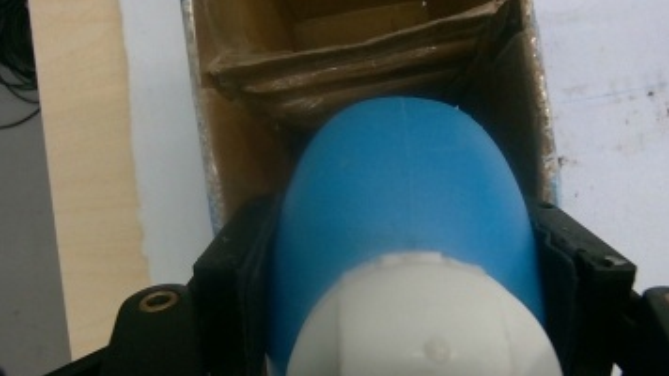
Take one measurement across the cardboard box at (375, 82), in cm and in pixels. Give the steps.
Actual span ≈ 10.6 cm
Opposite edges: (196, 97), (540, 69)
Span in pixels = √((540 - 196)² + (97 - 69)²) = 345 px
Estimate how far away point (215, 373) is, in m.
0.08
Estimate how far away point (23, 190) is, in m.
1.06
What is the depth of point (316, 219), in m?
0.08
